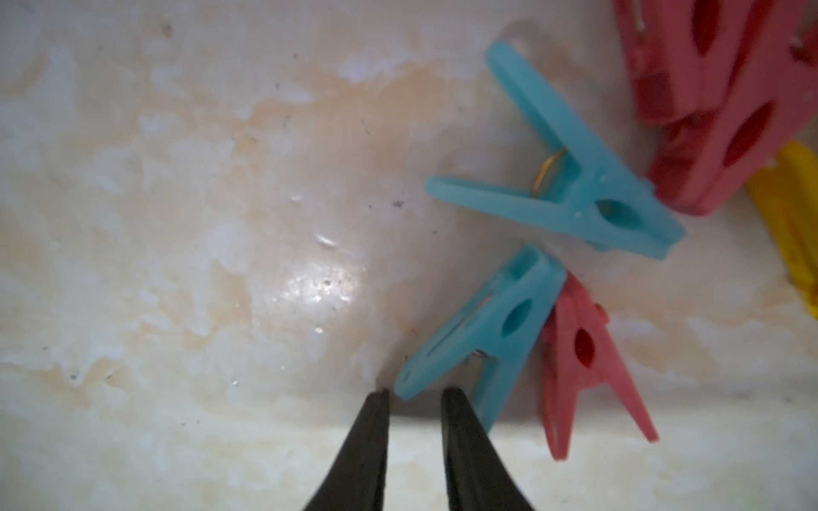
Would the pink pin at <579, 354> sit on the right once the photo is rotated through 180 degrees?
no
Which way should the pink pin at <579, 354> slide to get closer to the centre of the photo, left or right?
left
